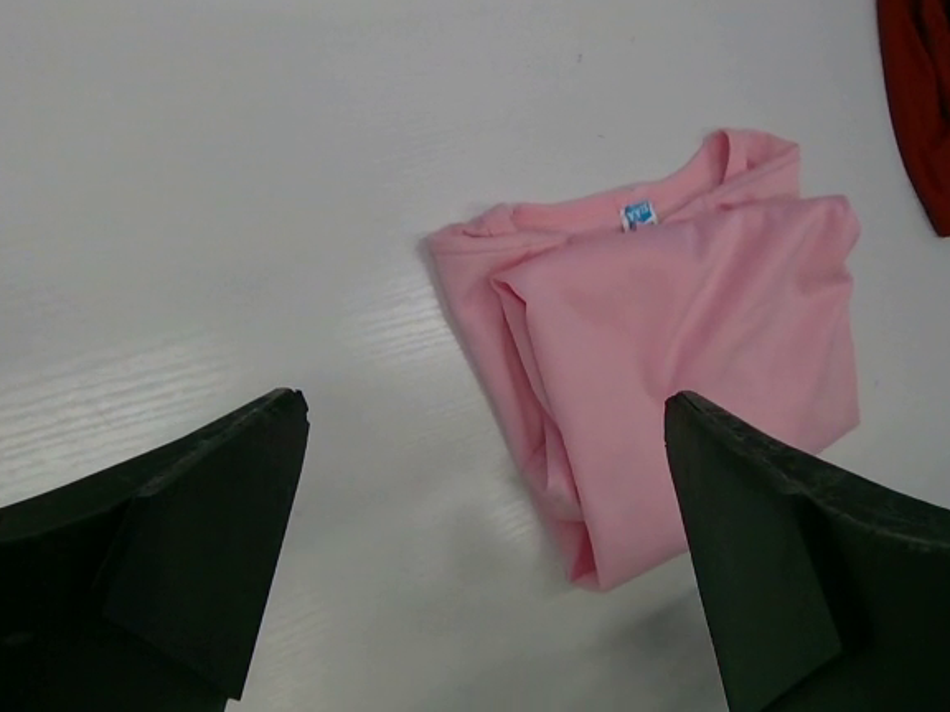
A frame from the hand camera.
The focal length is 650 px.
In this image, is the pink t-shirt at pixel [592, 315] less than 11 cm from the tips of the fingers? No.
